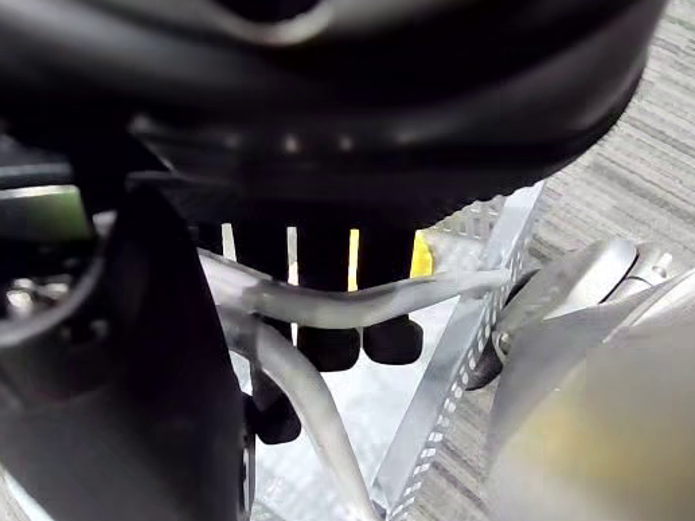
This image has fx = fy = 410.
Work out how far the spot at (651, 404) is from the camera's viewpoint. Tell me briefly.
Answer:
Somewhere near 137 mm.
I want to know how far the spot at (528, 490) is from the camera. Tell me briefly.
Answer:
About 163 mm from the camera.
Estimate the distance between the camera and the spot at (537, 489). Tell me briefly.
Answer:
The spot at (537, 489) sits about 159 mm away.
Order the spot at (565, 508) and the spot at (492, 180) by distance to the camera: which is closest? Tell me briefly.
Answer:
The spot at (492, 180) is nearer.
Of the spot at (571, 486) and the spot at (84, 292), which one is farther from the camera? Tell me briefly.
Answer:
The spot at (571, 486) is the more distant one.
What is the Euclidean distance between the spot at (528, 490) and the spot at (651, 404)? Tell me briefly.
Answer:
My estimate is 60 mm.
